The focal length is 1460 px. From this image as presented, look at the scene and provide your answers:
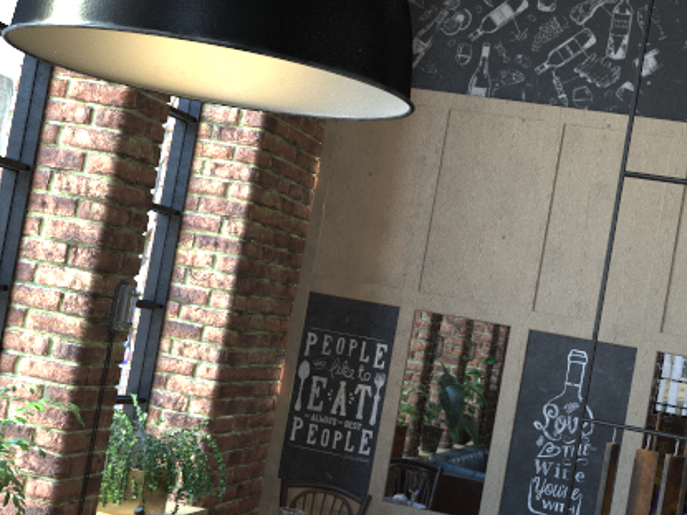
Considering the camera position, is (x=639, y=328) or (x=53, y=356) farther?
(x=639, y=328)

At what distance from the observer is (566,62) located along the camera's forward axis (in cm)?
579

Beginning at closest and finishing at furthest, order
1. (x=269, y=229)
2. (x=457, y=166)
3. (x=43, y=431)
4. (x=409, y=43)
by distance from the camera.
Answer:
1. (x=409, y=43)
2. (x=43, y=431)
3. (x=269, y=229)
4. (x=457, y=166)

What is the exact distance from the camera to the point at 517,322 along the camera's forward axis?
5.73 metres

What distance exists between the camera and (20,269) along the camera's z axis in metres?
4.06

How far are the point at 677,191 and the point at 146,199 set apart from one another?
2.29m

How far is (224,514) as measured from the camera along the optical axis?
5500 mm

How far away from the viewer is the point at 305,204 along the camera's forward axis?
590 cm

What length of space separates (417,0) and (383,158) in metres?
0.66

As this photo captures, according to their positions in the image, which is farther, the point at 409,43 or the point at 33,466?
the point at 33,466

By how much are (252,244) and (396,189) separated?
33.1 inches

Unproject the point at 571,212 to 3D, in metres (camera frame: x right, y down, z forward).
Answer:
(0.88, -0.17, 5.72)

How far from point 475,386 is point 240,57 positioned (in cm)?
381

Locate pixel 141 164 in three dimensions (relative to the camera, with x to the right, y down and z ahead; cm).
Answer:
(-59, -27, 422)

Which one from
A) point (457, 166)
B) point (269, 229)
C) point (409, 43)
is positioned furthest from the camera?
point (457, 166)

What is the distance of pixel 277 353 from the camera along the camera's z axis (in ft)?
19.1

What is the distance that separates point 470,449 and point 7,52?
2655mm

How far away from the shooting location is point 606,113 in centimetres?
571

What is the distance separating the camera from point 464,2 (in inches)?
232

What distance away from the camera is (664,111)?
568 centimetres

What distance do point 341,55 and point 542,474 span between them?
4226mm

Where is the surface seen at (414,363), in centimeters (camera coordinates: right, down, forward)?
(28, 42, 582)

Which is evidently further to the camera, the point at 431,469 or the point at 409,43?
the point at 431,469
